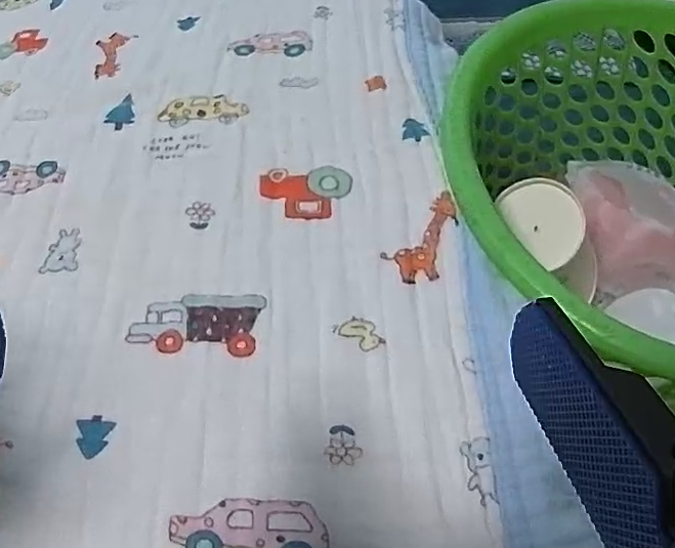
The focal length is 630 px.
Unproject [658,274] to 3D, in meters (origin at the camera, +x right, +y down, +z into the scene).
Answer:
(0.192, 0.009, 0.347)

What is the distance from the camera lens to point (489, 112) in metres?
0.356

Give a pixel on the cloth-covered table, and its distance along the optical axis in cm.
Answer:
[151, 182], 30.4 cm

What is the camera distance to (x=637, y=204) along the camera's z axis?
14.18 inches

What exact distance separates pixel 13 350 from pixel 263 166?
148 millimetres

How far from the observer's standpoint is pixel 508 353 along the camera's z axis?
24.1 centimetres

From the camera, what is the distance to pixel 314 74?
350mm

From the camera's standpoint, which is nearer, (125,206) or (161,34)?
(125,206)

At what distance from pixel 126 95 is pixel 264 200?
126 millimetres

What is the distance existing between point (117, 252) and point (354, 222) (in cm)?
10.9

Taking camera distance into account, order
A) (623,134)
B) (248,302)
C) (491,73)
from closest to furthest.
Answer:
1. (248,302)
2. (491,73)
3. (623,134)

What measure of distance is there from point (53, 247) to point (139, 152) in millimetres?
71

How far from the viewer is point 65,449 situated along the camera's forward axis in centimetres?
22.3

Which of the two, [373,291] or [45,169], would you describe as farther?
[45,169]

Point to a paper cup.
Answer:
[542,228]

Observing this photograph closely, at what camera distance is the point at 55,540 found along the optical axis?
20.0cm

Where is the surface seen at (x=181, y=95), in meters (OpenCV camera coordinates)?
(-0.089, -0.101, 0.345)

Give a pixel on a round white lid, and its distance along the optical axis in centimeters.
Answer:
[652, 315], 33.0 centimeters

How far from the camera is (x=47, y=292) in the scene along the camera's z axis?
26.6 cm

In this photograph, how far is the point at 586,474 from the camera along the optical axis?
0.090 meters
